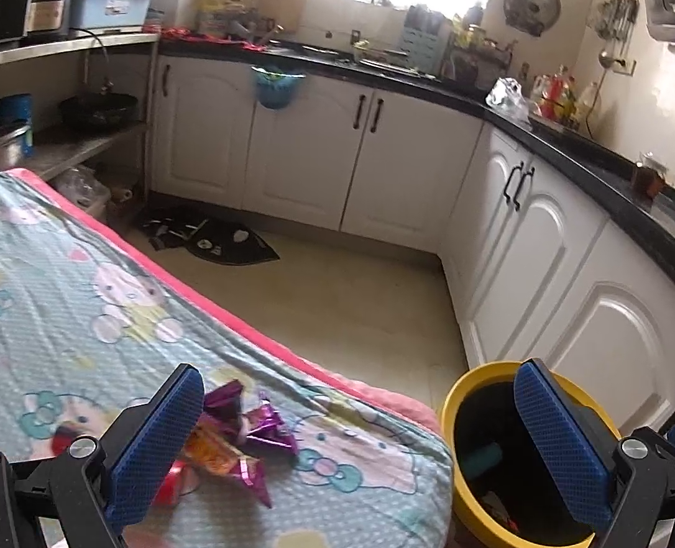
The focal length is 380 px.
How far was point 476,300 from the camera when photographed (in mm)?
1078

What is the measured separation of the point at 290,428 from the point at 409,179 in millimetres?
1247

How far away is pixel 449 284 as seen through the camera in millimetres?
1341

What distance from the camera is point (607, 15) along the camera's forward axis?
1134 millimetres

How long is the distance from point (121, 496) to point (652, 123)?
5.199ft

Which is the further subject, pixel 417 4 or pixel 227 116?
pixel 417 4

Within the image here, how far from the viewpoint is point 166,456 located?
0.269 feet

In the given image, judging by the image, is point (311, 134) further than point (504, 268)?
Yes

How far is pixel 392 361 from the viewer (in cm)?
114.0

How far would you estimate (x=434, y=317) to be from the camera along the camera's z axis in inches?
53.24

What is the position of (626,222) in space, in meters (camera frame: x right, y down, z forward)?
(0.450, -0.078, 0.469)

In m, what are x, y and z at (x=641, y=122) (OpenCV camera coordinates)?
(1.131, -0.565, 1.009)

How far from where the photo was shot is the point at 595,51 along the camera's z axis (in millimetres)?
1275

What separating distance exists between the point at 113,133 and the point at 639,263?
1.49m

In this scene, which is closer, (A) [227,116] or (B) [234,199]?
(A) [227,116]

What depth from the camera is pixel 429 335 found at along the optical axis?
1.26m

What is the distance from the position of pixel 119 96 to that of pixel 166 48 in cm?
26.3
